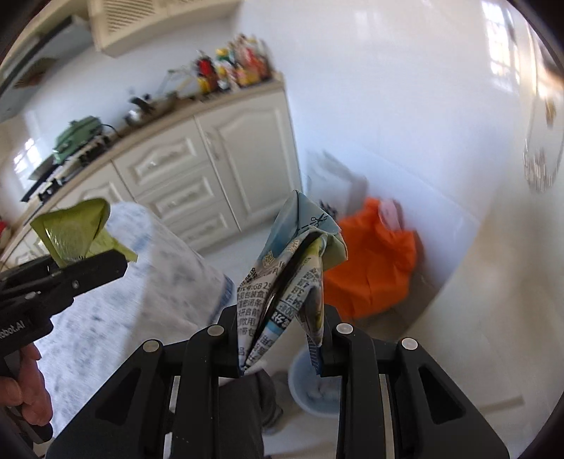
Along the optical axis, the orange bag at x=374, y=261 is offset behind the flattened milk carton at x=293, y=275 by 510 millimetres.
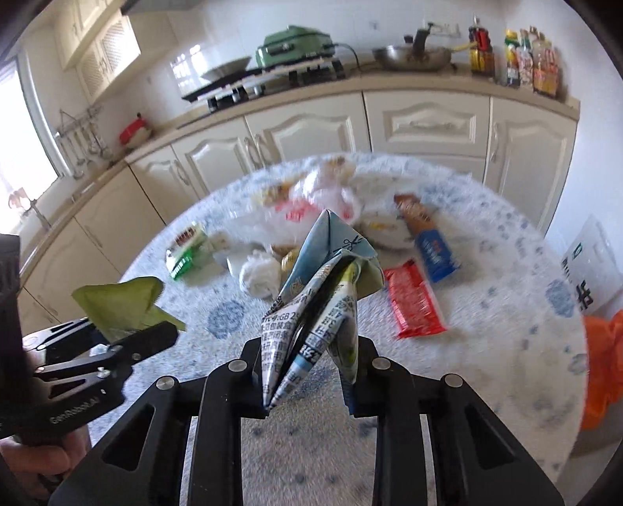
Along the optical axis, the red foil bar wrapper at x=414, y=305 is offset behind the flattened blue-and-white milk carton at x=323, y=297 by 81 millimetres.
